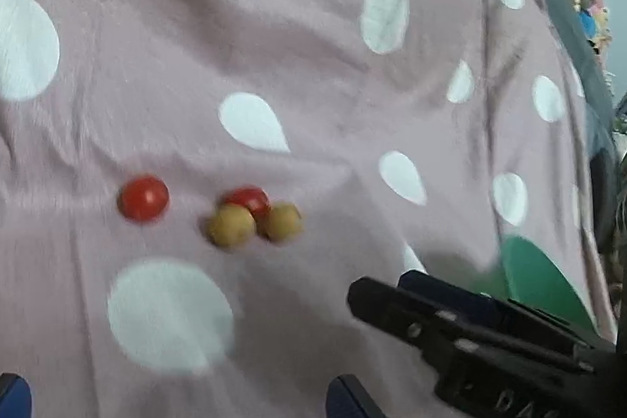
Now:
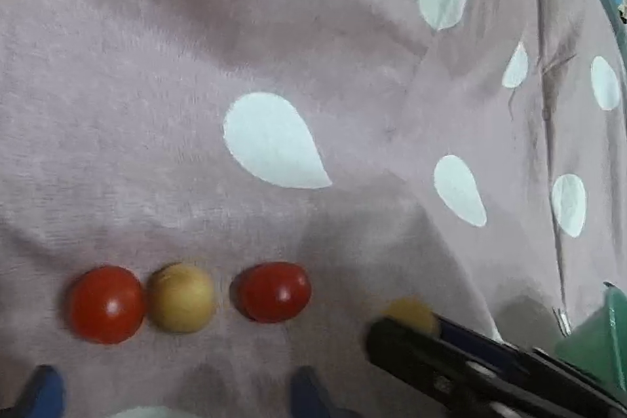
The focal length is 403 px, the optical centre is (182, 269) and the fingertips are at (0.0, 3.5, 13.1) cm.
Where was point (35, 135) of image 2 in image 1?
[110, 96]
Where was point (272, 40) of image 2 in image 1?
[255, 59]
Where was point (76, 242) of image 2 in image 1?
[131, 159]
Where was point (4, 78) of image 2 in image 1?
[95, 62]
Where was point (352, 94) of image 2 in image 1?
[311, 98]
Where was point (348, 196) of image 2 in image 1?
[300, 158]
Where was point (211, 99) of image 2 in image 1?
[212, 93]
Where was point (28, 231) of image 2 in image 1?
[105, 149]
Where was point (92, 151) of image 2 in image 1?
[142, 111]
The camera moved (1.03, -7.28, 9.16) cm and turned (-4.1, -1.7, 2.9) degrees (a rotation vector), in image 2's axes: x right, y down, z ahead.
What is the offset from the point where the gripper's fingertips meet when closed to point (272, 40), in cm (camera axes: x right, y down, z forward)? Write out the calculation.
In image 1: (255, 59)
Lens distortion: too large to triangulate
Depth ≈ 18.0 cm
Right of the camera ≈ 4.7 cm
Down from the camera ≈ -11.8 cm
From the fingertips = (right, down, depth) − fingertips = (4.7, -11.8, 18.0) − (0.0, 3.5, 13.1) = (4.7, -15.3, 4.9) cm
Between the fingers? no
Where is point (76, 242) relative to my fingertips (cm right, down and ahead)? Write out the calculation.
In image 1: (131, 159)
Lens distortion: small
With the camera's turn undone = (131, 159) rotated by (4.1, 1.7, -2.9) degrees = (136, 130)
Disparity in y = 130 − 242 = -112 px
Pixels from centre = 130 − 269 = -139 px
Depth = (focal length × move down − pixels from centre × move ahead) ÷ disparity = (403 × (-7.28) − (-139) × 9.16) ÷ (-112) = (-2933.84 − (-1273.24)) ÷ (-112) = -1660.6 ÷ (-112) = 14.8 cm
Right of the camera = (x − centre x) × depth ÷ focal length = (76 − 182) × 14.8 ÷ 403 = -3.9 cm
Down from the camera = (y − centre y) × depth ÷ focal length = (242 − 269) × 14.8 ÷ 403 = -1.0 cm
From the fingertips = (right, down, depth) − fingertips = (-3.9, -1.0, 14.8) − (0.0, 3.5, 13.1) = (-3.9, -4.5, 1.7) cm
Between the fingers? no
